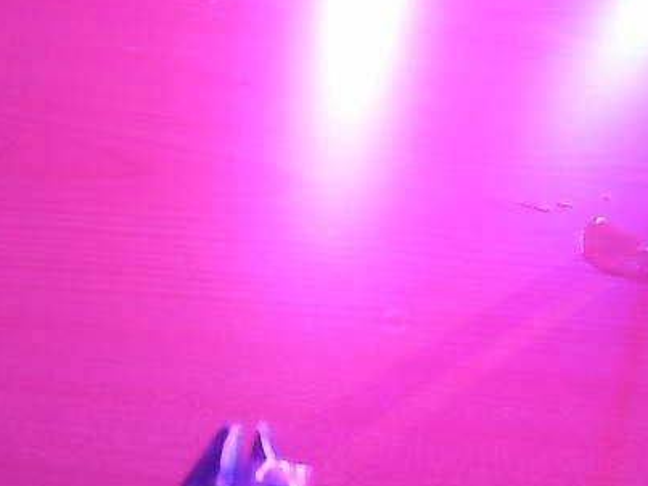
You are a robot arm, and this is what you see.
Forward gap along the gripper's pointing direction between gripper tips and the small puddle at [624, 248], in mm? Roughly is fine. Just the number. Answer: 196
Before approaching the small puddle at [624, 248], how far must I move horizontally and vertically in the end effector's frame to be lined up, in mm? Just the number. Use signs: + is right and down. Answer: 141, 106
